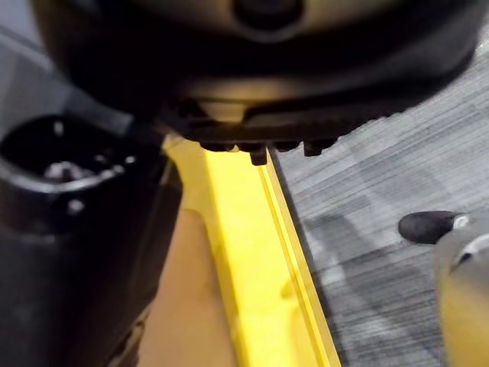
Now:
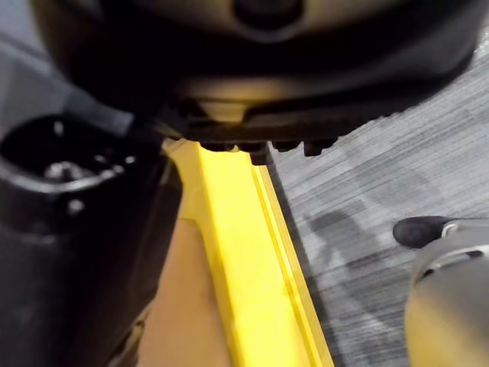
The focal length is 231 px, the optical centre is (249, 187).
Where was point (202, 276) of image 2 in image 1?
[206, 269]
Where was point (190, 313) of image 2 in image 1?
[194, 305]
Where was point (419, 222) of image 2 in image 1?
[425, 217]
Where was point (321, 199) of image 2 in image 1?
[325, 195]
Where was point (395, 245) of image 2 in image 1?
[400, 240]
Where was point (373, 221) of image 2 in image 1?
[378, 216]
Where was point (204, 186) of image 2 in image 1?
[208, 179]
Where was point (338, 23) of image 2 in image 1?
on the gripper
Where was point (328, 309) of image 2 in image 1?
[332, 304]
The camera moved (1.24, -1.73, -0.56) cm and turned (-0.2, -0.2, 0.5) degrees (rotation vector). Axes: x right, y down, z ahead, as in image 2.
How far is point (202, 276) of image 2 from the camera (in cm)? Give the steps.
Same point in image 1: (206, 269)
Lens distortion: small
With the camera's turn undone = (206, 269) rotated by (0.2, 0.2, -0.5) degrees = (208, 268)
Shift in y = 268 - 276 = -8 px, too small to triangulate
Depth by eye ≈ 46.3 cm
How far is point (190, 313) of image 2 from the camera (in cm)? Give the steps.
Same point in image 1: (194, 305)
Lens distortion: small
With the camera's turn undone = (194, 305) rotated by (0.2, 0.2, -0.5) degrees = (196, 304)
Shift in y = 304 - 313 = -9 px, too small to triangulate
Depth by eye ≈ 40.8 cm
